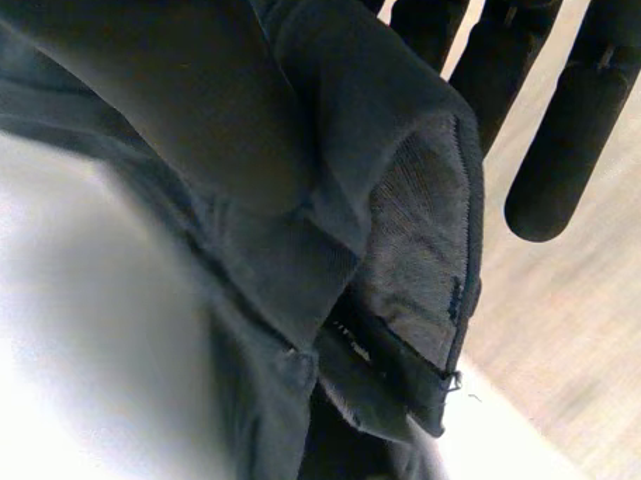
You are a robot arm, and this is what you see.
[INFO] the surface at (626, 287) z-depth: 19.1 inches
[INFO] the surface at (626, 287) to the surface at (593, 329) dist: 2.0 inches
[INFO] the surface at (616, 472) depth estimate: 19.2 inches
[INFO] range to the surface at (551, 336): 20.9 inches
[INFO] the surface at (534, 104) z distance from camera: 21.1 inches
